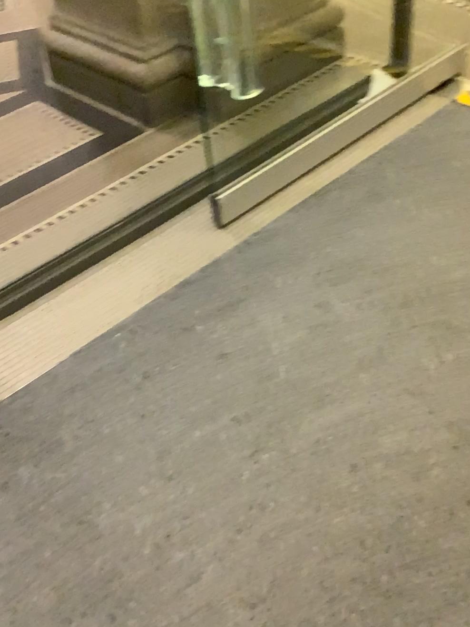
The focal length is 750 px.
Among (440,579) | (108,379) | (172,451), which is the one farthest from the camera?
(108,379)

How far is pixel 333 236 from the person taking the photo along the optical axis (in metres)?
2.27

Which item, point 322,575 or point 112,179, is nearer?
point 322,575

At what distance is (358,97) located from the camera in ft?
9.44

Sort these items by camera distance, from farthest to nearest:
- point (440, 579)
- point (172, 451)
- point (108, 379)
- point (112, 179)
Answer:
1. point (112, 179)
2. point (108, 379)
3. point (172, 451)
4. point (440, 579)

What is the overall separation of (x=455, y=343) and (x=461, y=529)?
535 mm

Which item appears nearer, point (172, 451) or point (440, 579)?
point (440, 579)

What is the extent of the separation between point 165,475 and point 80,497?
0.62ft

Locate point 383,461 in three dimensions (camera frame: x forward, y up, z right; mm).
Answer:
(1629, -321, 322)

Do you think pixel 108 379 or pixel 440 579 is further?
pixel 108 379

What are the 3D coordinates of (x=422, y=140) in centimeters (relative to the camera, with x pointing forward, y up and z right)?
(264, 61, 66)

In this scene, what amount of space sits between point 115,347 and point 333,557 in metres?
0.83

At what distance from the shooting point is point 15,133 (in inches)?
115

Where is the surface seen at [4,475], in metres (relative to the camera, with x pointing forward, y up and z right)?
(1.70, -0.37, -0.52)

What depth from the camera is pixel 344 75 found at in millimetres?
3067

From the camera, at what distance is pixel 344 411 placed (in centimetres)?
175

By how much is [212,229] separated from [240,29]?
3.36 feet

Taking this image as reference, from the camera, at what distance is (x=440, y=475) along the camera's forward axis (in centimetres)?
158

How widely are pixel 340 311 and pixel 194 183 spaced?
32.5 inches

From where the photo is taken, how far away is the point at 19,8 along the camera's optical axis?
409 centimetres

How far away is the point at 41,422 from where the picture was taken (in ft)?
5.96

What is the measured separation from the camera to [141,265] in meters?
2.25

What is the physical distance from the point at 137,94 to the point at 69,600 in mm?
1938
